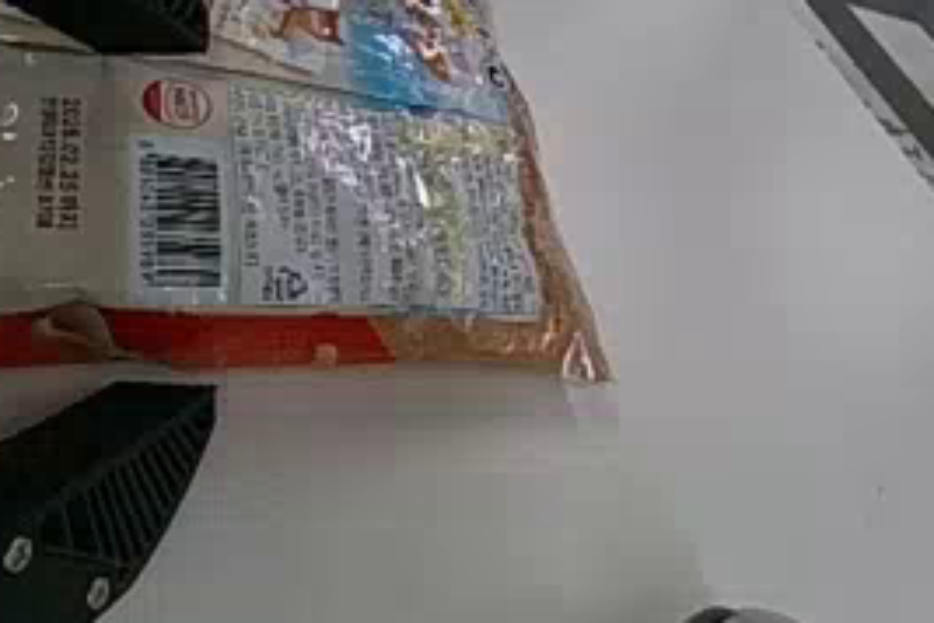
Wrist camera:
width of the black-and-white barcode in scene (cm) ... 2
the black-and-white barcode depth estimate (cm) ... 17
